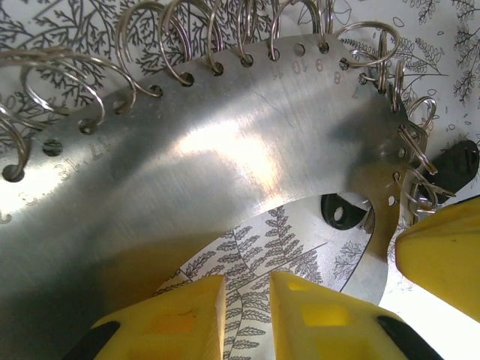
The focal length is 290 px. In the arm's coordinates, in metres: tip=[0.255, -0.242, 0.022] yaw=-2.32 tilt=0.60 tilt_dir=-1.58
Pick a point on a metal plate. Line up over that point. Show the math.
Metal plate: pixel (102, 217)
Spot straight below the gripper: (238, 279)
Gap right in the image ≈ -0.041 m
Gap up in the image ≈ 0.026 m
Image right, in the arm's axes = (cos(yaw), sin(yaw)) = (cos(-2.32), sin(-2.32)) = (-0.681, -0.732)
Image up, in the arm's axes = (-sin(yaw), cos(yaw)) = (0.732, -0.681)
Move = gap right * image right + gap up * image up = -0.041 * (-0.681, -0.732) + 0.026 * (0.732, -0.681) = (0.047, 0.012) m
New position = tip + move = (0.255, -0.242) + (0.047, 0.012) = (0.302, -0.230) m
Distance to move = sqrt(0.047^2 + 0.012^2) = 0.049 m
Already lined up (within 0.02 m)? 0.049 >= 0.02, so no
